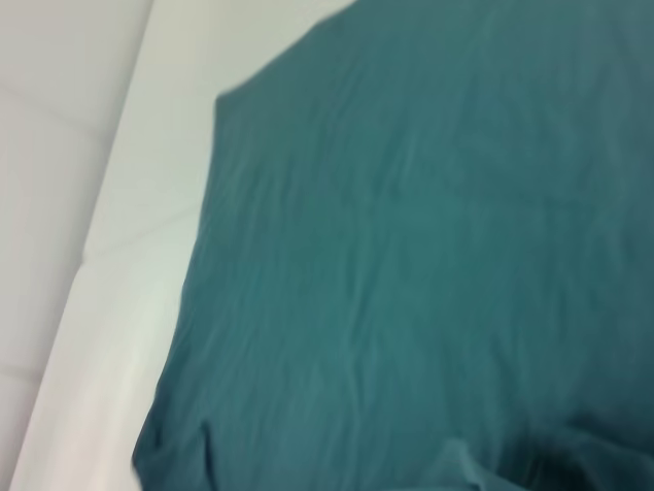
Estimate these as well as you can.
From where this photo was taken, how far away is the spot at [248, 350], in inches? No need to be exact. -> 21
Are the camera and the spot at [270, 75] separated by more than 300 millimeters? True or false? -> true
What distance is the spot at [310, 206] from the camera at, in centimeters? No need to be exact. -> 54
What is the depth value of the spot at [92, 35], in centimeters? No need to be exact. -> 104
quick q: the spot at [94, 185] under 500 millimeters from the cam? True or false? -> false
